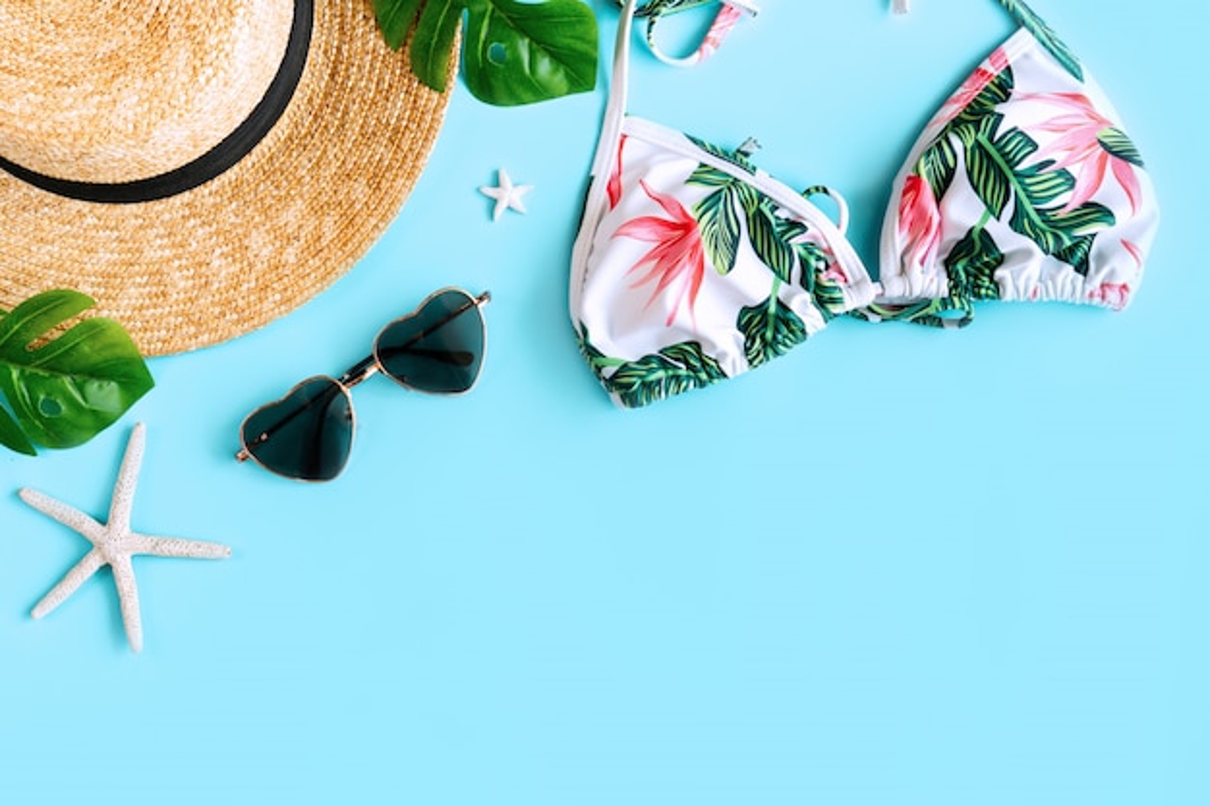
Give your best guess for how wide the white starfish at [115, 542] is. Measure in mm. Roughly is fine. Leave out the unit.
106

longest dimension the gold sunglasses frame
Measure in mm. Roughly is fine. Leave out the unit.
148

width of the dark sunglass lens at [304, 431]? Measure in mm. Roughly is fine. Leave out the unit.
54

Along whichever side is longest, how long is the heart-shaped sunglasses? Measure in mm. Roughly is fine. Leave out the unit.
146

